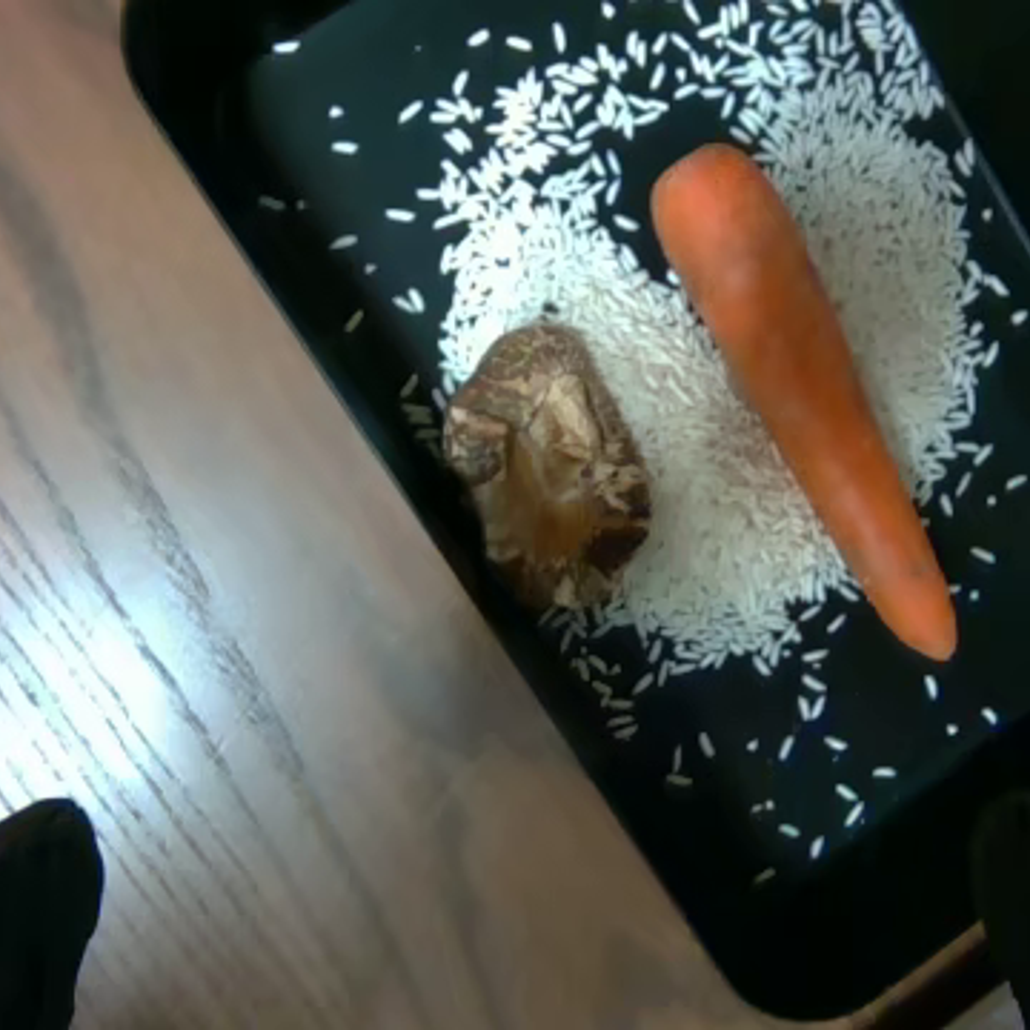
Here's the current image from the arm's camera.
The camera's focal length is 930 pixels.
Gust hitting the smooth tapered orange carrot on its outward-facing side: would it move right or left in the photo?
A: right B: left
B
Because of the smooth tapered orange carrot, which side of the frame is the risky lane, right or left?
A: left B: right
B
